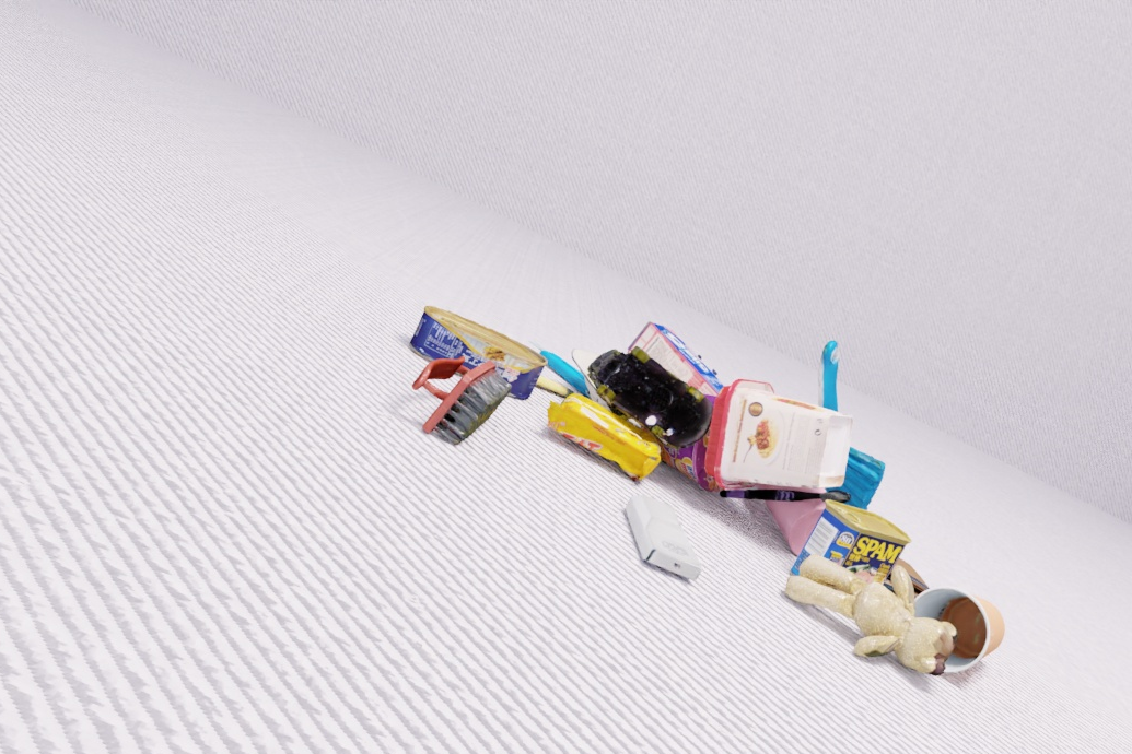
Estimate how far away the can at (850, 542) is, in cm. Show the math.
Opposite edges: (809, 535), (888, 577)
Physical span across the line of sight ≈ 8.9 cm
Span in pixels = √((888 − 809)² + (577 − 535)²) = 89 px
Focal length ≈ 1000 px
Distance = focal length × physical span ÷ span in pixels = 1000 × 8.9 ÷ 89 = 100.0 cm
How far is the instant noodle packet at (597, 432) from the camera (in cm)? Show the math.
Opposite edges: (552, 402), (657, 466)
Physical span across the line of sight ≈ 13.1 cm
Span in pixels = √((657 − 552)² + (466 − 402)²) = 123 px
Distance = focal length × physical span ÷ span in pixels = 1000 × 13.1 ÷ 123 = 106.5 cm
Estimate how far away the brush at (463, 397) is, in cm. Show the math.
Opposite edges: (412, 386), (510, 386)
Physical span across the line of sight ≈ 9.1 cm
Span in pixels = 510 − 412 = 98 px
Distance = focal length × physical span ÷ span in pixels = 1000 × 9.1 ÷ 98 = 92.9 cm
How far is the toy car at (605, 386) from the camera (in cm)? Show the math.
Opposite edges: (619, 351), (618, 415)
Physical span across the line of sight ≈ 7.4 cm
Span in pixels = √((619 − 618)² + (415 − 351)²) = 64 px
Distance = focal length × physical span ÷ span in pixels = 1000 × 7.4 ÷ 64 = 115.6 cm
